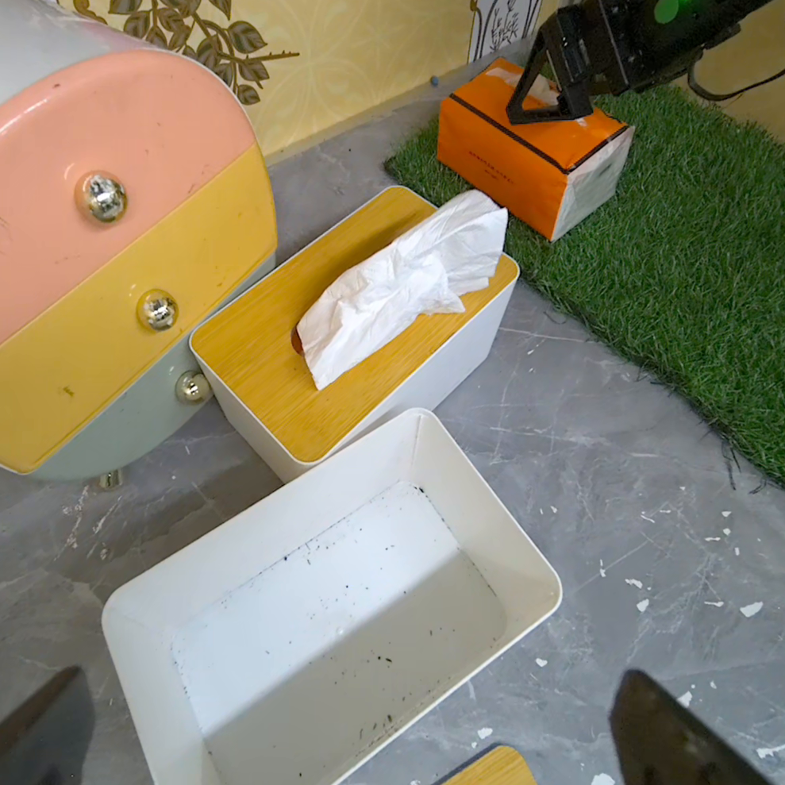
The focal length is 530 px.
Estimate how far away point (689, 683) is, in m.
0.33
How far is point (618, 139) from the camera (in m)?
0.46
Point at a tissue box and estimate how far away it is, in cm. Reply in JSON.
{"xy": [548, 168], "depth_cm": 45.1}
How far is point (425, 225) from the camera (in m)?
0.29
